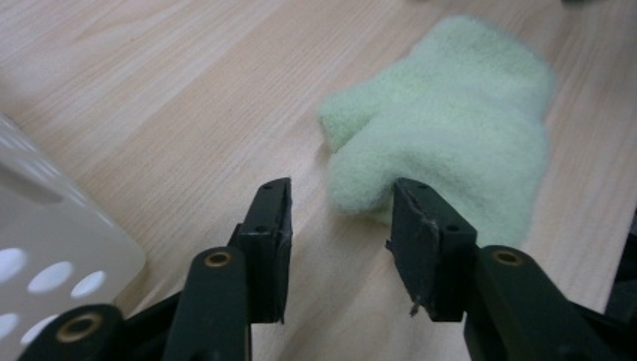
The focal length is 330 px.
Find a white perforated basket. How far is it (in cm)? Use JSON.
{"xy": [71, 259], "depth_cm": 8.2}
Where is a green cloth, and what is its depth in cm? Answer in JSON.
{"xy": [436, 124], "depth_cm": 11.6}
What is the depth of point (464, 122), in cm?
11.6
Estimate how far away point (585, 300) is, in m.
0.114
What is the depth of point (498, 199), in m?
0.094
